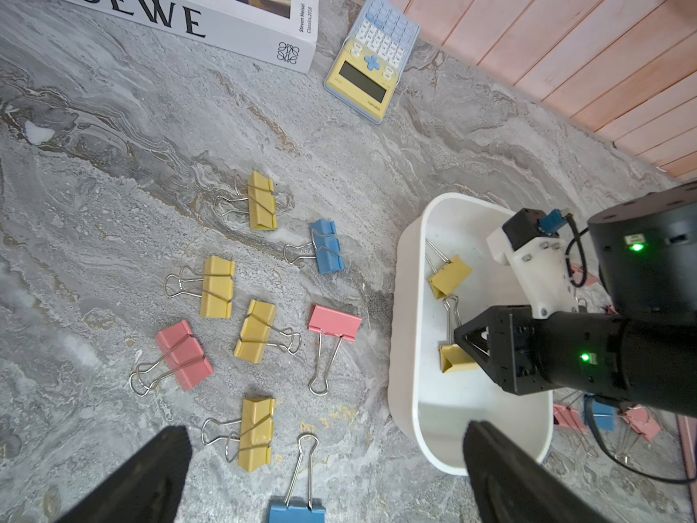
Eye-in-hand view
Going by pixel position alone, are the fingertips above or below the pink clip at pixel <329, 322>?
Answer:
below
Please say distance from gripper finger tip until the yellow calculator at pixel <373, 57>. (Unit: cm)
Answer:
39.4
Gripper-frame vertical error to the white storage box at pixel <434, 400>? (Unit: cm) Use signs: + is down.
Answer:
17.6
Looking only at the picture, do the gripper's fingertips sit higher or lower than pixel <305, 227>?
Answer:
lower
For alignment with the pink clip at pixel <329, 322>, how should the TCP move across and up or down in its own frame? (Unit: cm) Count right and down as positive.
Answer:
[0.3, 8.7]
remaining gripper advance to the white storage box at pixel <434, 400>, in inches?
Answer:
6.3
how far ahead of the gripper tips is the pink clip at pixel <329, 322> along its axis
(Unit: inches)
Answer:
6.8
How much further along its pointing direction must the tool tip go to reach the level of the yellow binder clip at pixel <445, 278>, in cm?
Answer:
23.0
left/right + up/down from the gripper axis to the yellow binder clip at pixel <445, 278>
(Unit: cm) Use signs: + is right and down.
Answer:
[13.6, 7.3]
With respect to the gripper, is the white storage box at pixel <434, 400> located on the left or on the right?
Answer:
right
